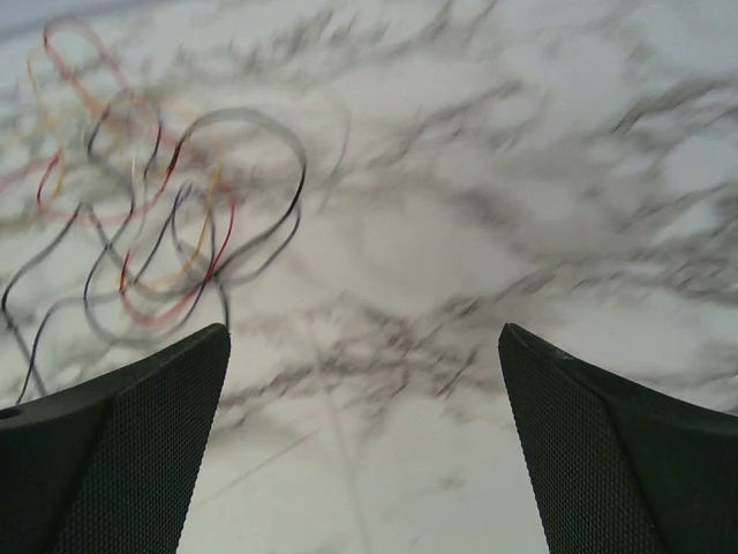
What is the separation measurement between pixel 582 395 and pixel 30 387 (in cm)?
37.7

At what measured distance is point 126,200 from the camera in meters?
0.37

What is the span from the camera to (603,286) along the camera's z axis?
0.881 feet

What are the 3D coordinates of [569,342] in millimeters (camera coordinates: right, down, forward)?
(115, 36, 262)

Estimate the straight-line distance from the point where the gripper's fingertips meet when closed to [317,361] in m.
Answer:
0.15

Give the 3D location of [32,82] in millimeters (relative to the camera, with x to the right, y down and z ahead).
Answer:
(-333, -194, 441)

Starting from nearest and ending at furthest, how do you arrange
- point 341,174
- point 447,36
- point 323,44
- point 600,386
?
point 600,386 < point 341,174 < point 447,36 < point 323,44

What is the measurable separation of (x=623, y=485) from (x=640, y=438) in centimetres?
1.1

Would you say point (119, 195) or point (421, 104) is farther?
point (119, 195)

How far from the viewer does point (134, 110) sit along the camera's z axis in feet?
1.31

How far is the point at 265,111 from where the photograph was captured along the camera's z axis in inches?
14.46

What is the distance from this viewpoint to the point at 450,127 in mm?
327

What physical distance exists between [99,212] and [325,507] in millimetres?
291

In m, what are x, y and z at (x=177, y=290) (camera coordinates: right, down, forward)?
(-0.141, 0.008, 0.328)

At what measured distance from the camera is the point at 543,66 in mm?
329

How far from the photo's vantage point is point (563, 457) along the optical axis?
102mm

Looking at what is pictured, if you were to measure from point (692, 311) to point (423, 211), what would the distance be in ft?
0.56

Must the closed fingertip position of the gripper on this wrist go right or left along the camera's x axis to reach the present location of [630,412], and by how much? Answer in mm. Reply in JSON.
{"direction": "right", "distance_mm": 50}

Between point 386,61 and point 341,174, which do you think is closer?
point 341,174

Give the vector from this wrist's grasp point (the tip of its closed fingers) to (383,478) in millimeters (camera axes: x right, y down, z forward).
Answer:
(13, 96, 109)

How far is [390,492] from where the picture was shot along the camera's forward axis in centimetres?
25.5

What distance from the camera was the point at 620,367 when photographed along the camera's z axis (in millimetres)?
252

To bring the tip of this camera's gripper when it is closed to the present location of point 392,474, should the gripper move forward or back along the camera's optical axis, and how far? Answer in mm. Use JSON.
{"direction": "forward", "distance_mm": 109}

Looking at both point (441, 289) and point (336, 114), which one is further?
point (336, 114)

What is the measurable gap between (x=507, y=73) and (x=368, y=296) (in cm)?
19.6

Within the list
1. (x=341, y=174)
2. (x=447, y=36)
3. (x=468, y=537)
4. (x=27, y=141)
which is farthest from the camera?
(x=27, y=141)

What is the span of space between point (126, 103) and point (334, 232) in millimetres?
248
